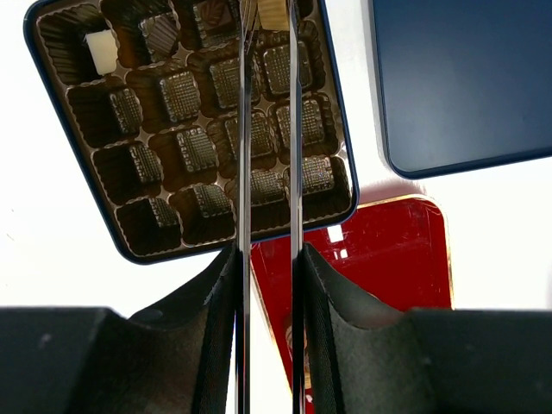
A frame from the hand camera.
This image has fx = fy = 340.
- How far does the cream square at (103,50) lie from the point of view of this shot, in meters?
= 0.238
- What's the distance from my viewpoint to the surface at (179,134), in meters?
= 0.272
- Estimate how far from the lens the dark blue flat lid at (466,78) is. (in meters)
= 0.250
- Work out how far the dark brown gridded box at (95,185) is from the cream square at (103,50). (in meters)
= 0.096
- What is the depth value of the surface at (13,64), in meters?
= 0.265
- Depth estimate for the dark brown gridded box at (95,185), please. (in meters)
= 0.240
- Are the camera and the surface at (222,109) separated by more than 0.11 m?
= yes
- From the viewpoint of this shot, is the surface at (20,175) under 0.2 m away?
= no
